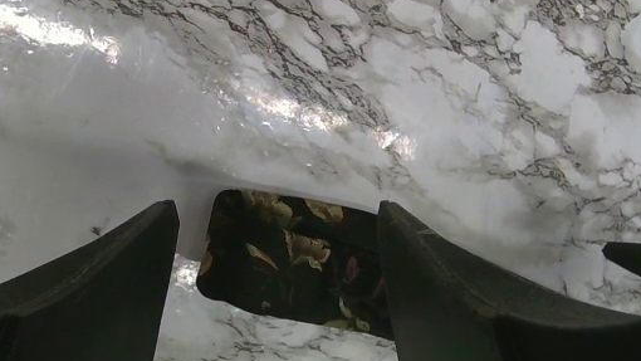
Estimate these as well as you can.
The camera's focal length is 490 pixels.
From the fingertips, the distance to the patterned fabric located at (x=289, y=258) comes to 65 millimeters.
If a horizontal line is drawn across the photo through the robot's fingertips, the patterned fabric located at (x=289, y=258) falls below it.
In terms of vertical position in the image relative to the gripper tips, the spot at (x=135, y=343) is further down.
